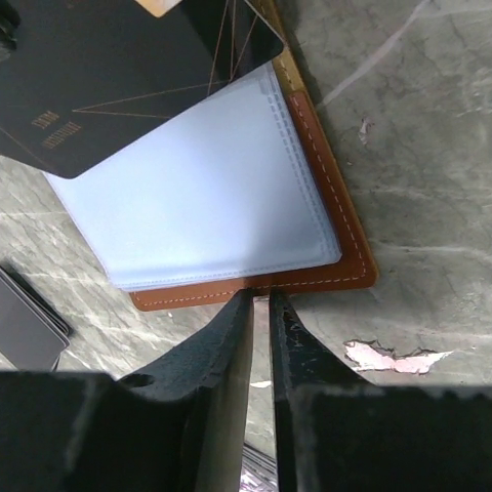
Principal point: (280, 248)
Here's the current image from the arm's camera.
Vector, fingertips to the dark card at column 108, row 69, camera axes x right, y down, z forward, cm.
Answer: (-3.3, -5.8, -5.0)
